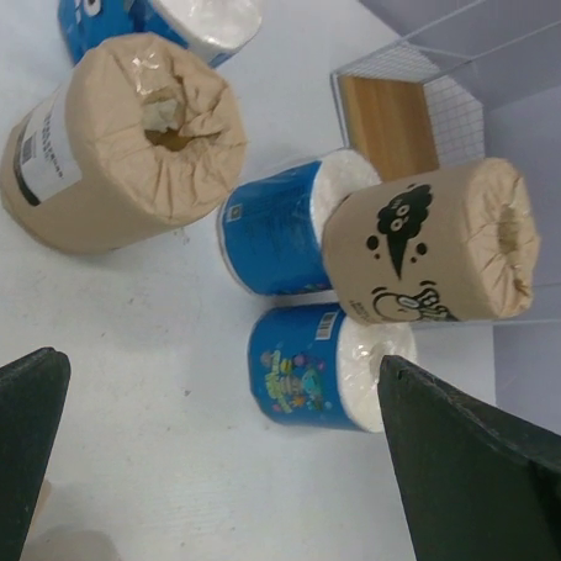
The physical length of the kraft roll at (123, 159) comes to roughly 0.153 meters.
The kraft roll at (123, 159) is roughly 0.098 meters across.
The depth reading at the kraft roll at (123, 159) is 0.272 meters.
